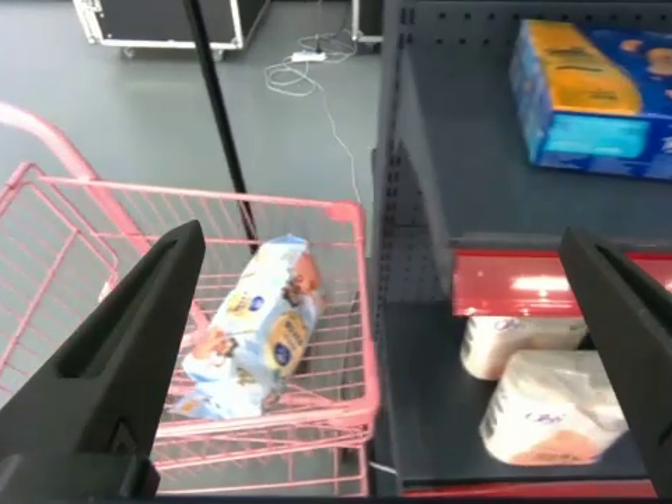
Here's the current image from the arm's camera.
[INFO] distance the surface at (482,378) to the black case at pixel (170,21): 223.8 cm
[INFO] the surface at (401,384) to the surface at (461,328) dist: 14.3 cm
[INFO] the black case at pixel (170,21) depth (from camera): 221.9 cm
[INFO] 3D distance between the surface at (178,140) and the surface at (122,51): 89.4 cm
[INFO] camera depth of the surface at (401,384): 67.3 cm
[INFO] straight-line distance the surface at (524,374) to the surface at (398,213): 26.3 cm
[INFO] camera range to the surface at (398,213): 63.9 cm
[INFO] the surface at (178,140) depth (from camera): 197.7 cm
